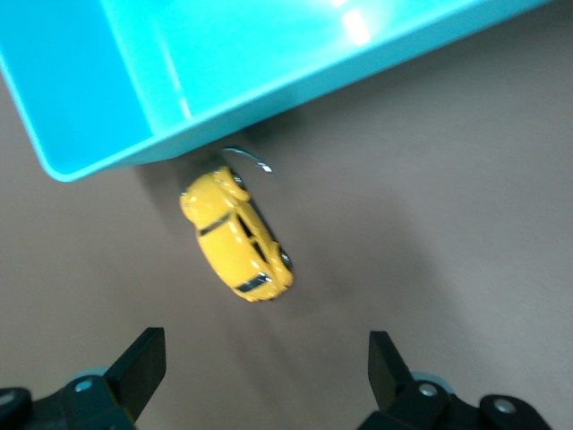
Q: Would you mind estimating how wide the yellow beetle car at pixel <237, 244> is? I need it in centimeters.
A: 4.9 centimeters
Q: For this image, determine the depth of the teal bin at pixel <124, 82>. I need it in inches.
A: 10.4 inches
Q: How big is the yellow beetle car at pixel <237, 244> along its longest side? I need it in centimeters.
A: 10.5 centimeters
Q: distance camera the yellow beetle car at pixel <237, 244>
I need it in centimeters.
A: 24.9 centimeters
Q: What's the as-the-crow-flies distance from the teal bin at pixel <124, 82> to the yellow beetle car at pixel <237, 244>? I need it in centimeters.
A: 15.2 centimeters
